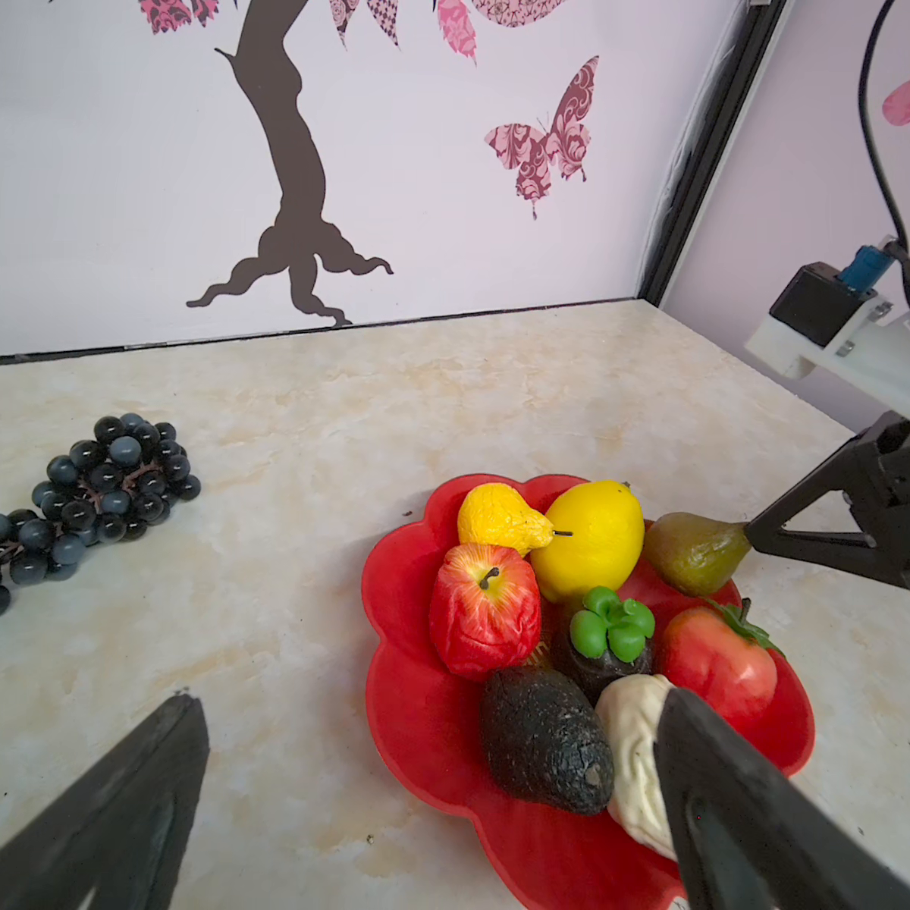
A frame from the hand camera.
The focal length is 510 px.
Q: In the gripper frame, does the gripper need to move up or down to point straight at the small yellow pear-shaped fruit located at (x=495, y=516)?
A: Go down.
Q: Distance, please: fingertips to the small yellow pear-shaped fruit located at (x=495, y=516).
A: 24.3 centimeters in a straight line.
